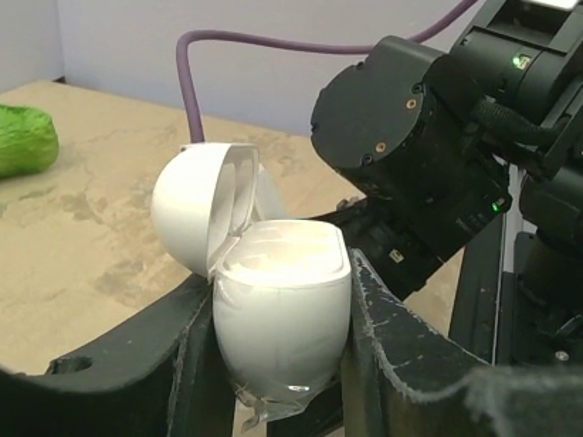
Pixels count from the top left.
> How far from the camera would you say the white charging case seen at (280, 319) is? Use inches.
Close to 3.5 inches.
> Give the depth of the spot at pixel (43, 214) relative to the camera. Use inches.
It's roughly 22.4 inches from the lens.
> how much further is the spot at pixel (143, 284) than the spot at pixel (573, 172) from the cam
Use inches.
The spot at pixel (143, 284) is farther by 3.7 inches.
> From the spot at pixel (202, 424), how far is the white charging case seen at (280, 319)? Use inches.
Around 0.8 inches.
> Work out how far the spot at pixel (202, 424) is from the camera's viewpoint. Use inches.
It's about 3.5 inches away.
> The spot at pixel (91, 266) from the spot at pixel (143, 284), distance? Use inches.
Around 2.2 inches, point to point.
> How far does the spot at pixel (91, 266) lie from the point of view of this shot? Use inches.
19.9 inches.
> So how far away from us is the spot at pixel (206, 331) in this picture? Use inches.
Estimated at 3.8 inches.
